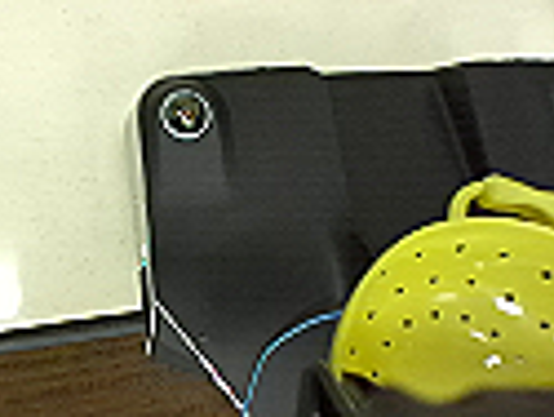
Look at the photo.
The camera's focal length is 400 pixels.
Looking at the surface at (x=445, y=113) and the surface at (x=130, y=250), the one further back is the surface at (x=130, y=250).
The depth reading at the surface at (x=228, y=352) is 40 cm.
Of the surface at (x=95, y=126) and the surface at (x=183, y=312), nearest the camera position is the surface at (x=183, y=312).
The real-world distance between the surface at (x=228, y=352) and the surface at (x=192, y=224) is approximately 14 cm.
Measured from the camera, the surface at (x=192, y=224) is 43 cm away.
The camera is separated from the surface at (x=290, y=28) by 80 cm.
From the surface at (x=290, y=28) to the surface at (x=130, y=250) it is 53 cm.
